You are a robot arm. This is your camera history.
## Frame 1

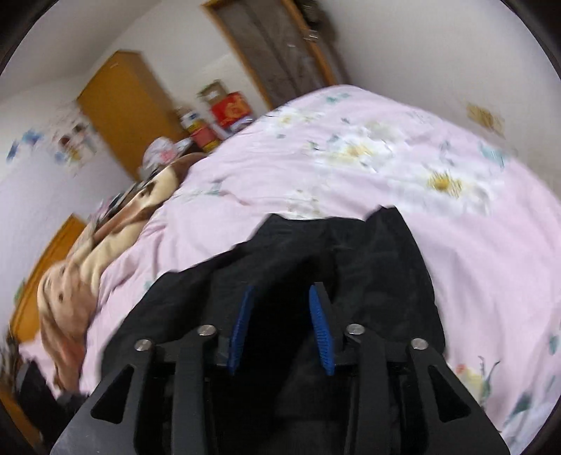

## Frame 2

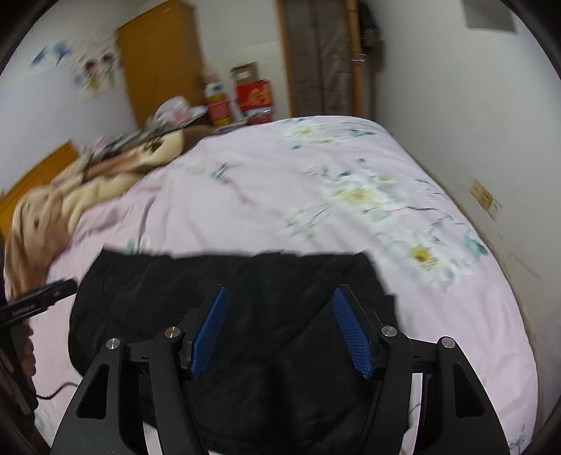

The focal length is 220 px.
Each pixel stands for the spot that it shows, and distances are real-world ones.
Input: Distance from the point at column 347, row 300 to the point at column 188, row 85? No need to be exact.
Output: about 238 cm
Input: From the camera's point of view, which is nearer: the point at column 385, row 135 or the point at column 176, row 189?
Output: the point at column 176, row 189
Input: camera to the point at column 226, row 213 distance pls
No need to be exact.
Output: about 48 cm
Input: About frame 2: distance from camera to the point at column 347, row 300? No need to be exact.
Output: about 10 cm
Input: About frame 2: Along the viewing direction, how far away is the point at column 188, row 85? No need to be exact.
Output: about 164 cm
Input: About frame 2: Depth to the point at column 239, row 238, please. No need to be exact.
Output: about 42 cm
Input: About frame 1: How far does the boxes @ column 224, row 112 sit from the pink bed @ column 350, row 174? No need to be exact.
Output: about 228 cm
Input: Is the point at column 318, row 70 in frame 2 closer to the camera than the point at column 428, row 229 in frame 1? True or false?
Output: false
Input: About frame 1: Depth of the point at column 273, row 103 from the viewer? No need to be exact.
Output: about 234 cm
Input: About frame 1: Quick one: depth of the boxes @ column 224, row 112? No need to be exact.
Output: about 210 cm
